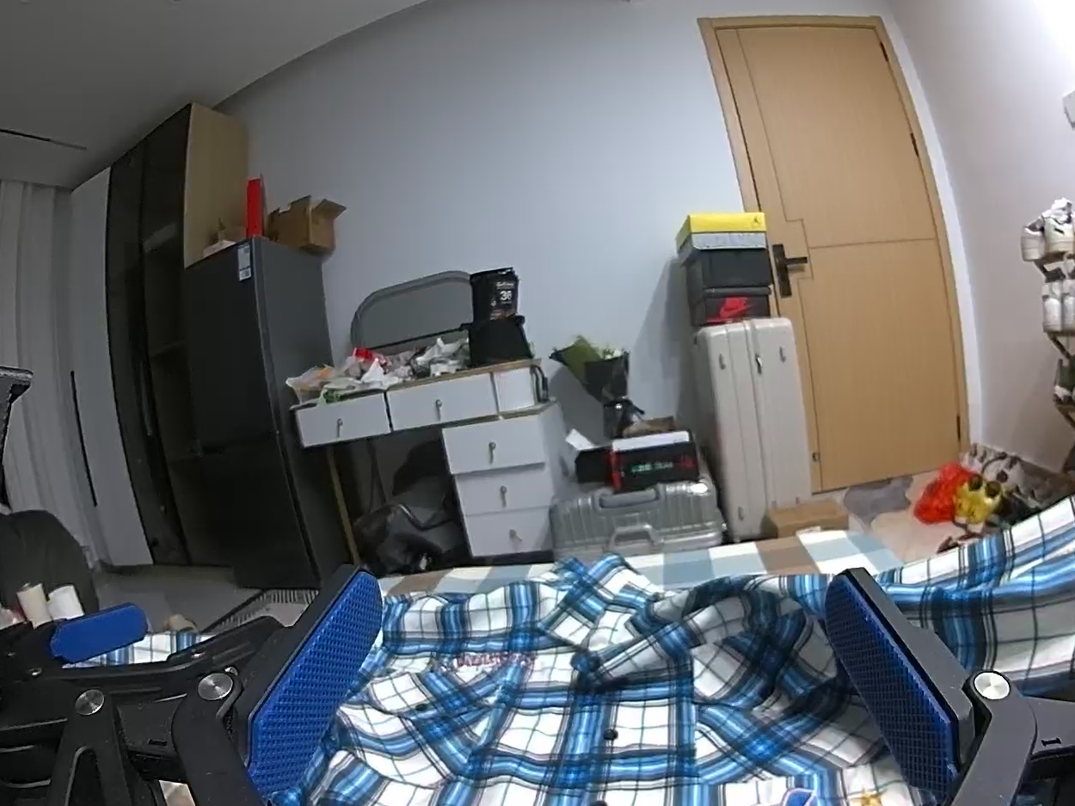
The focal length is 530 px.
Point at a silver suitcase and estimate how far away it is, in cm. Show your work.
Position in the image: (598, 523)
Endpoints: (552, 529), (719, 509)
Size in the image = √((719 − 552)² + (529 − 509)²) = 168 px
Real size ≈ 45.2 cm
Depth = focal length × real size ÷ size in the image = 530 × 45.2 ÷ 168 = 142.6 cm
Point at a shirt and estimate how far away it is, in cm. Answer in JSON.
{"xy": [583, 748], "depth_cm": 33.5}
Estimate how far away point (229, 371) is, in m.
1.600
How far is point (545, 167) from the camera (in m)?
1.927
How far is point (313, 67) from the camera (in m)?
1.898
